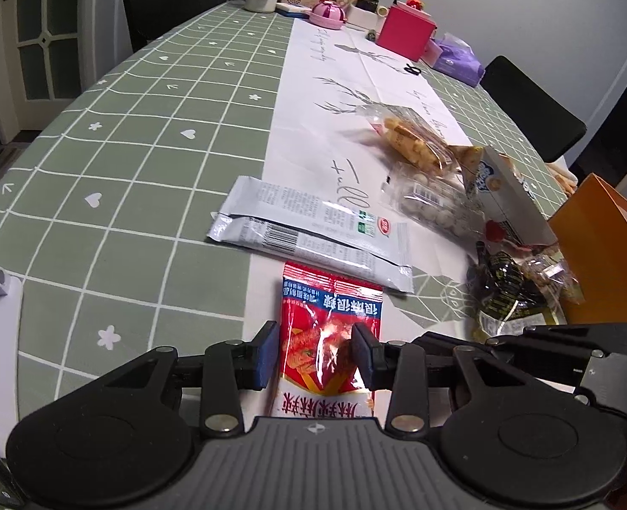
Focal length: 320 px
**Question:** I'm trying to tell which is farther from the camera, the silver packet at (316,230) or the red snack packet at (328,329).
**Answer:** The silver packet lies farther out.

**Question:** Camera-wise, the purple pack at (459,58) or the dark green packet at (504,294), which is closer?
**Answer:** the dark green packet

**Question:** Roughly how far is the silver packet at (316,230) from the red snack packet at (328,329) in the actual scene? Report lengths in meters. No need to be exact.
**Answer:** Straight line: 0.08 m.

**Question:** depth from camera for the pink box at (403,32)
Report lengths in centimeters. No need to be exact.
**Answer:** Maybe 61 cm.

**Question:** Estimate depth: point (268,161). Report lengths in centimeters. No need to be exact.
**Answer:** It's roughly 25 cm from the lens.

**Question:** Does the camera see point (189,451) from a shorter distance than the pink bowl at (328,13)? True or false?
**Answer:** True.

